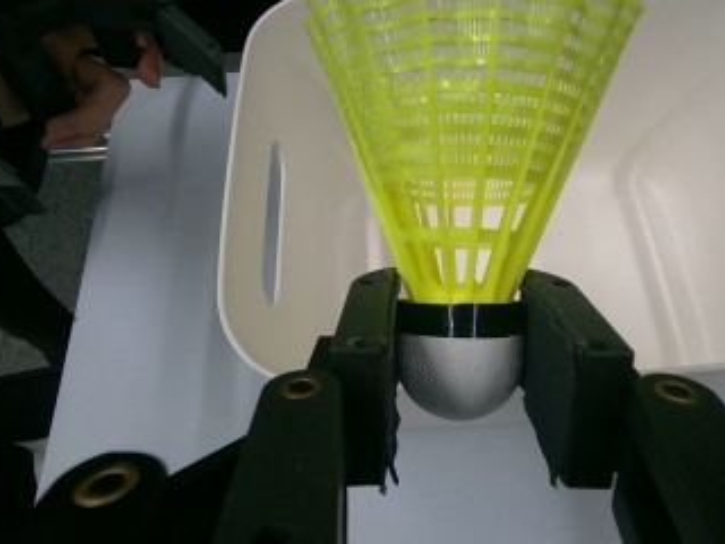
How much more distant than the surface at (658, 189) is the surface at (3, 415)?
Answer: 171 mm
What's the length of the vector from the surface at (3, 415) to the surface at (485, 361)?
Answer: 548 mm
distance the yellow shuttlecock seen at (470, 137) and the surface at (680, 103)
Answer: 274 mm
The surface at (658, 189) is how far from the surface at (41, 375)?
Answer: 567 mm
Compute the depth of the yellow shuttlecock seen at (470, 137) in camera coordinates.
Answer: 80 mm
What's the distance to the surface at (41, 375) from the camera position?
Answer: 506 mm
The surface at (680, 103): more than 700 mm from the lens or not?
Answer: No
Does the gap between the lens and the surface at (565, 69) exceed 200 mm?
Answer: No
